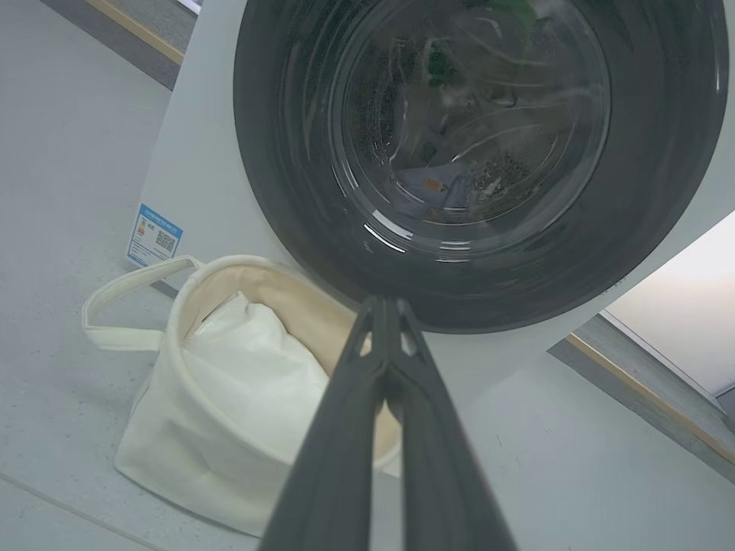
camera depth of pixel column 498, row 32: 36 centimetres.
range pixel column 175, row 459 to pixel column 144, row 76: 115 centimetres.
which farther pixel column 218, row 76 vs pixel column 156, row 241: Pixel column 156, row 241.
